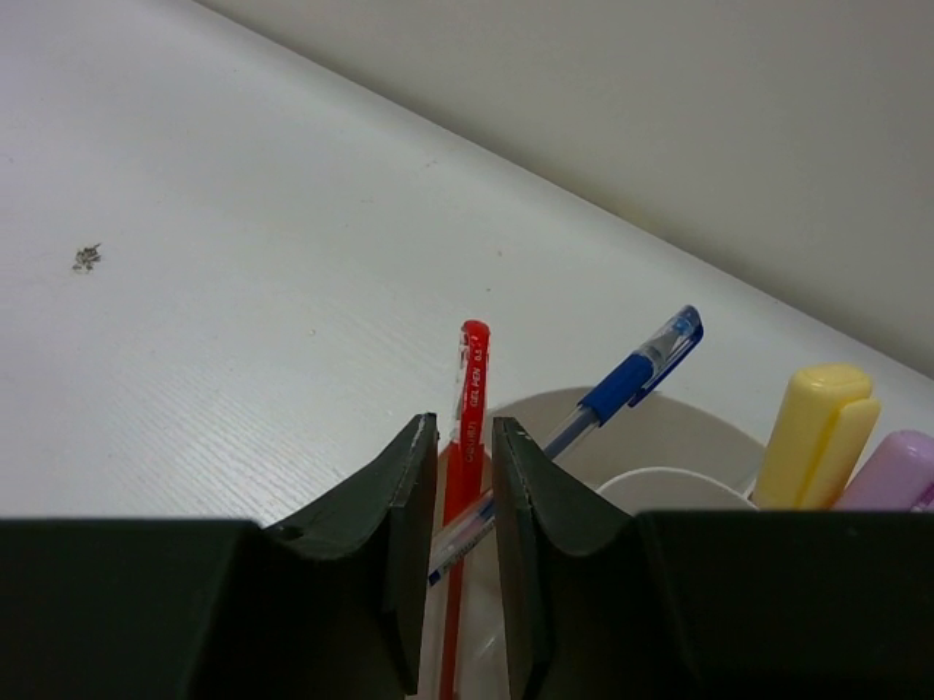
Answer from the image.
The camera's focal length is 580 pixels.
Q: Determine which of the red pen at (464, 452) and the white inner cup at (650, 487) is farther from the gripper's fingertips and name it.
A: The white inner cup
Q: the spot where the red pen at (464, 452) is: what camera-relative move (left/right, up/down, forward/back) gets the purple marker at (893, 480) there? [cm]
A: Left 11.1 cm / up 0.5 cm / forward 1.3 cm
